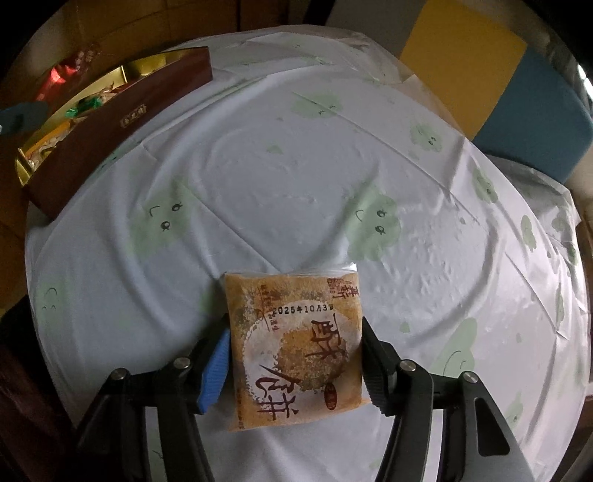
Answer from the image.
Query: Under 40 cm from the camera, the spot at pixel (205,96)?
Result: Yes.
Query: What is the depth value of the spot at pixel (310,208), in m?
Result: 0.153 m.
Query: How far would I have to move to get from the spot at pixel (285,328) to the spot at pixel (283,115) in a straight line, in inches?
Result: 7.8 in.
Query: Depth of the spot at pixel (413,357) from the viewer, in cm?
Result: 12.0 cm.
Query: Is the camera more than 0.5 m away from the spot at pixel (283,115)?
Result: No.
